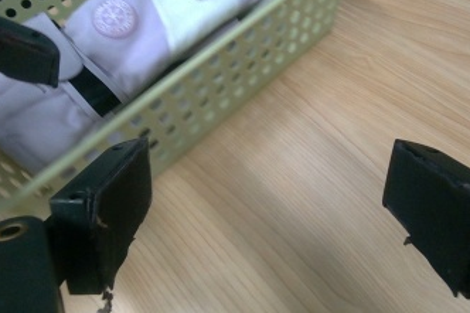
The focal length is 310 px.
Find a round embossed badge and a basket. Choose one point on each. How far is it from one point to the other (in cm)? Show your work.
Round embossed badge: at (113, 19), depth ≈ 21.8 cm
Basket: at (198, 94), depth ≈ 19.9 cm
Difference across the image ≈ 8.5 cm
Depth difference = 21.8 - 19.9 = 1.9 cm
Straight-line distance = sqrt(difference across the image^2 + depth difference^2) = sqrt(8.5^2 + 1.9^2) = 8.7 cm
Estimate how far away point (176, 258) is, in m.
0.20
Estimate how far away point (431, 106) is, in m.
0.23
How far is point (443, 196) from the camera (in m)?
0.07
